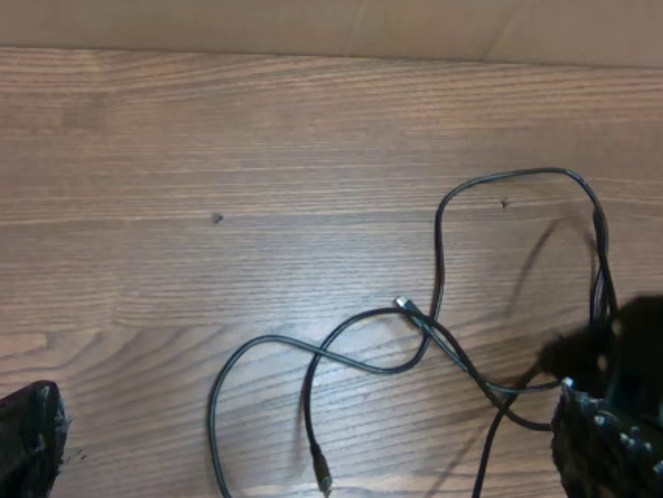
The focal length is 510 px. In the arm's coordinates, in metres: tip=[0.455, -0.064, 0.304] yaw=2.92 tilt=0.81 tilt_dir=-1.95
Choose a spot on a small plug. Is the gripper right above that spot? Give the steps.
Small plug: at (321, 467)
Going straight down, the gripper lands at: (247, 412)
Error right in the image ≈ 0.057 m
Error up in the image ≈ -0.038 m
Image right, in the arm's axes = (cos(yaw), sin(yaw)) = (cos(2.92), sin(2.92)) = (-0.976, 0.220)
Image up, in the arm's axes = (-sin(yaw), cos(yaw)) = (-0.220, -0.976)
Move = error right * image right + error up * image up = 0.057 * (-0.976, 0.220) + (-0.038) * (-0.220, -0.976) = (-0.047, 0.050) m
Goal = tip + move = (0.455, -0.064) + (-0.047, 0.050) = (0.408, -0.014) m
Length of the move = sqrt((-0.047)^2 + 0.050^2) = 0.069 m
Lined up (within 0.02 m)? 0.069 >= 0.02, so no
